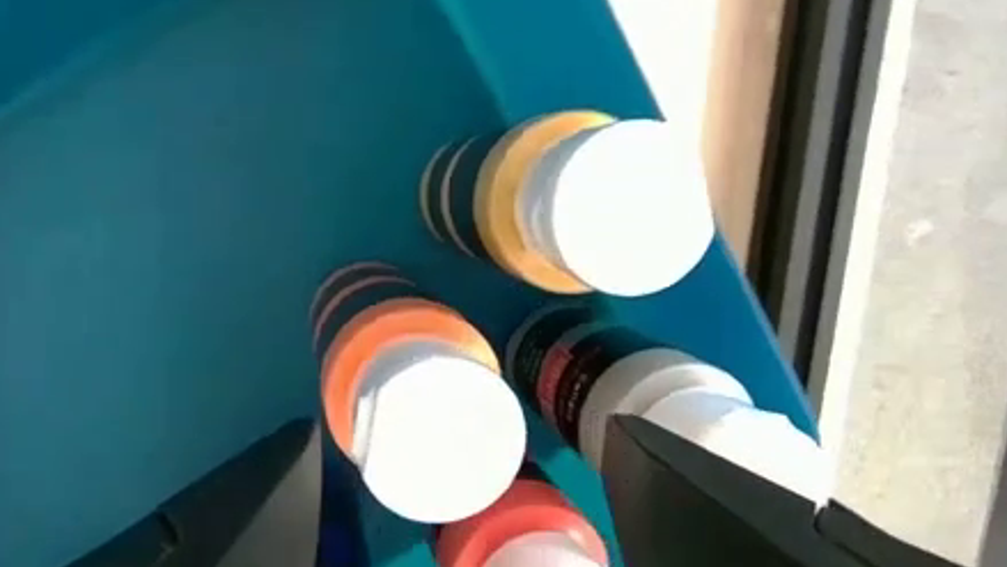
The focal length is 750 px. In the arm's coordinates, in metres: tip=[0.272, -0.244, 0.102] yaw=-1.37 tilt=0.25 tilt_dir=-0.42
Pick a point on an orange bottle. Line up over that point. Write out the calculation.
Orange bottle: pixel (409, 398)
Going straight down, the gripper lands at: (467, 439)
Offset right in the image ≈ -0.010 m
Offset up in the image ≈ 0.007 m
Image right, in the arm's axes = (cos(yaw), sin(yaw)) = (cos(-1.37), sin(-1.37)) = (0.199, -0.980)
Image up, in the arm's axes = (-sin(yaw), cos(yaw)) = (0.980, 0.199)
Move = offset right × image right + offset up × image up = -0.010 × (0.199, -0.980) + 0.007 × (0.980, 0.199) = (0.005, 0.011) m
Target = tip + move = (0.272, -0.244) + (0.005, 0.011) = (0.277, -0.233) m
Length of the move = √(0.005² + 0.011²) = 0.012 m
Lined up before the move (within 0.02 m)? 0.012 < 0.02, so yes
